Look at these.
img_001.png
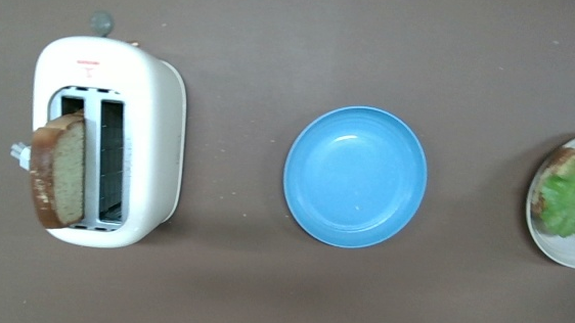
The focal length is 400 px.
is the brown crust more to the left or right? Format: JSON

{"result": "left"}

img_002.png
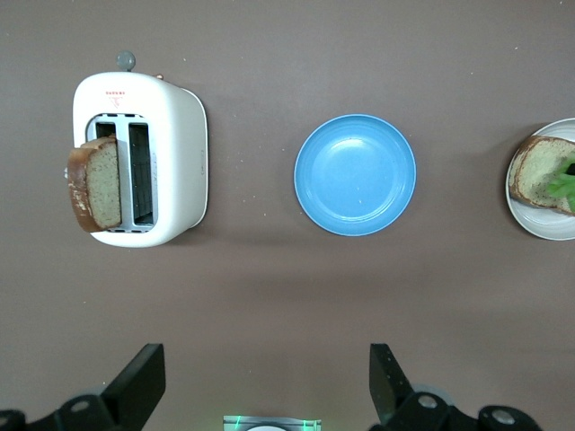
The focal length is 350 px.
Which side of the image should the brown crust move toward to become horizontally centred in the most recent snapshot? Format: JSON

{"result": "right"}

